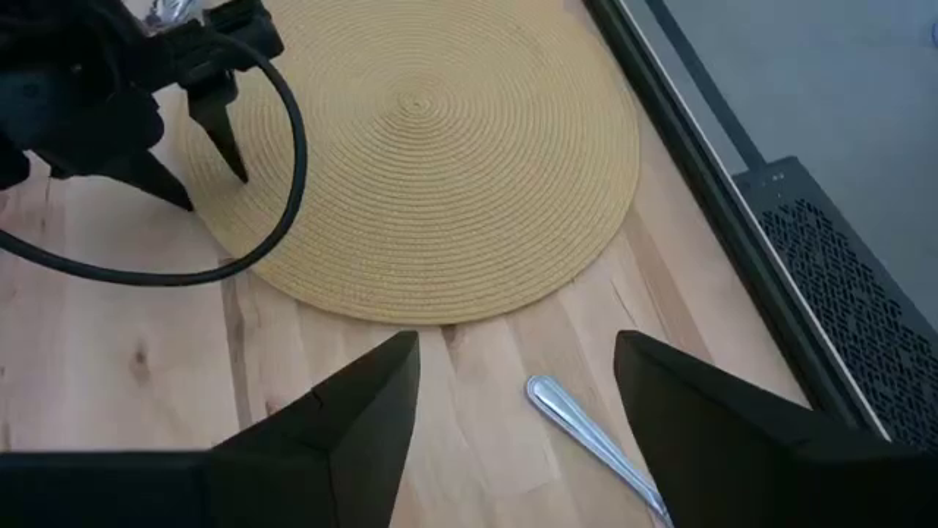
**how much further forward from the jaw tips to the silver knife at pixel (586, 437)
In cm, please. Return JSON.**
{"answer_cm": 14.3}

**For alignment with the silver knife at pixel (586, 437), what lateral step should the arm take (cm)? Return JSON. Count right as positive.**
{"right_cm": 6.1}

